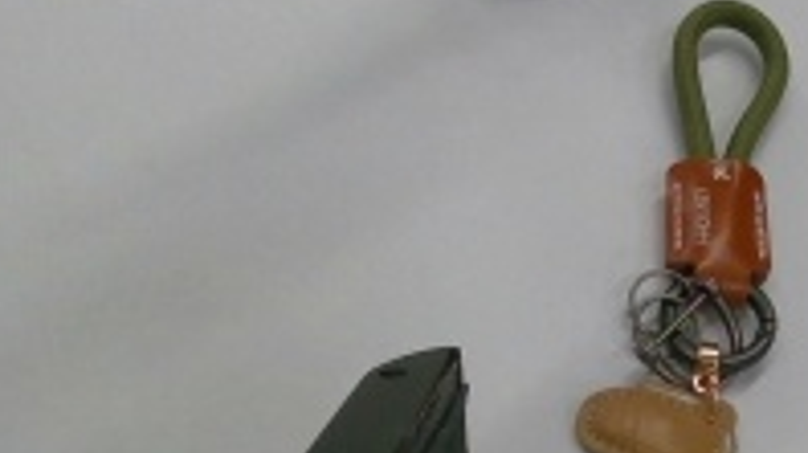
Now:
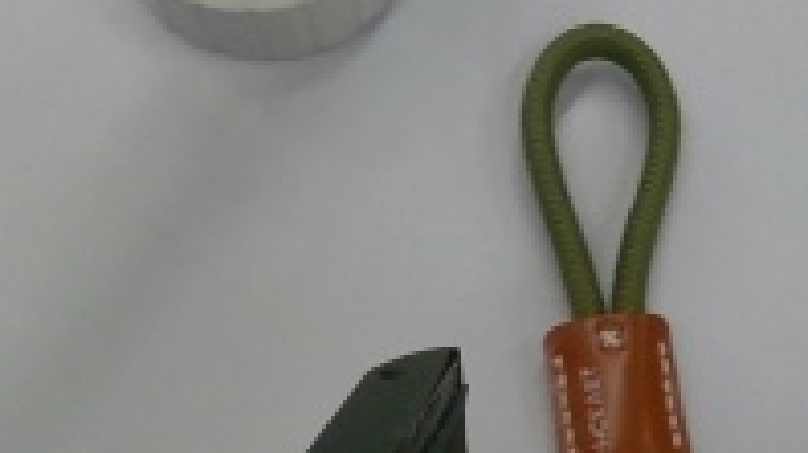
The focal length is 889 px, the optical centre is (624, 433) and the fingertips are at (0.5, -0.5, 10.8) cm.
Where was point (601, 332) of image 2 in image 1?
[714, 169]
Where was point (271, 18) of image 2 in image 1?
out of view
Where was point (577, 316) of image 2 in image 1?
[695, 158]
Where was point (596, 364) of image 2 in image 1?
[708, 186]
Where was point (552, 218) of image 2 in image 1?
[686, 104]
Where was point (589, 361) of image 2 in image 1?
[703, 182]
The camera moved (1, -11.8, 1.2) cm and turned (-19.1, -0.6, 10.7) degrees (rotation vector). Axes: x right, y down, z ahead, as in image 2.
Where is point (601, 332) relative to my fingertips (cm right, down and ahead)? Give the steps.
Same point in image 1: (714, 169)
Lens distortion: small
Corrected for the turn = (714, 169) rotated by (19.1, 0.6, -10.7) degrees = (650, -220)
Disparity in y = -220 - 332 = -552 px
Pixels from centre = -220 - 433 = -653 px
Depth = (focal length × move down - pixels from centre × move ahead) / disparity = (889 × (-11.8) - (-653) × 1.2) / (-552) = (-10490.2 - (-783.6)) / (-552) = -9706.6 / (-552) = 17.6 cm
Right of the camera = (x - centre x) × depth / focal length = (601 - 624) × 17.6 / 889 = -0.5 cm
Down from the camera = (y - centre y) × depth / focal length = (332 - 433) × 17.6 / 889 = -2.0 cm
Offset = (right, down, depth) - fingertips = (-0.5, -2.0, 17.6) - (0.5, -0.5, 10.8) = (-1.0, -1.5, 6.8) cm
Is that point where the fingertips would close? no
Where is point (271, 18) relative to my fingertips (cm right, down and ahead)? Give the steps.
Same point in image 1: out of view, so can't triangulate
Depth ≈ 17.7 cm
Right of the camera ≈ -7.1 cm
Down from the camera ≈ -8.4 cm
Offset = (right, down, depth) - fingertips = (-7.1, -8.4, 17.7) - (0.5, -0.5, 10.8) = (-7.6, -7.9, 6.9) cm
Is that point where the fingertips would close? no
